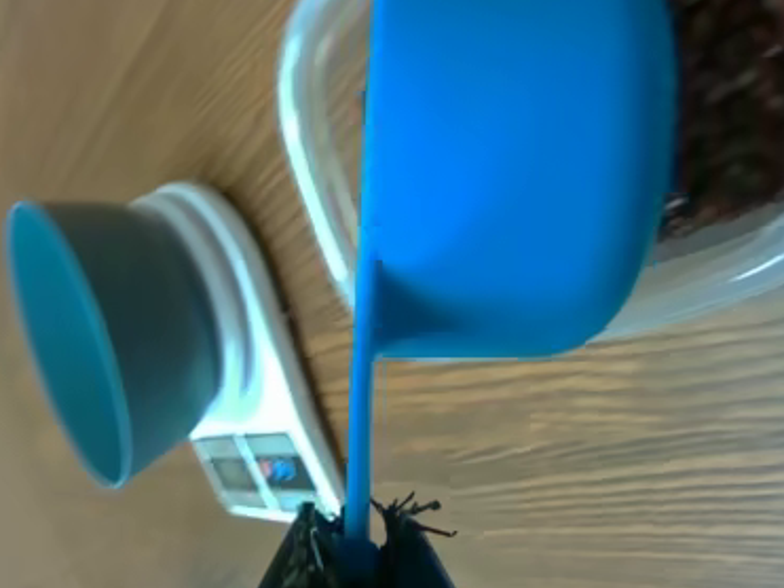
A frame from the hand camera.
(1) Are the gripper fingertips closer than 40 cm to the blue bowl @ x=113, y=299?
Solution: Yes
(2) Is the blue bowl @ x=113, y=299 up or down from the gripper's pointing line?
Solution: Down
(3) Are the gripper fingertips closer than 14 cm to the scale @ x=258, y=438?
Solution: No
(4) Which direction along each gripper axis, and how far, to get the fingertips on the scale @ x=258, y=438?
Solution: Left by 7.4 cm, down by 18.0 cm, forward by 27.3 cm
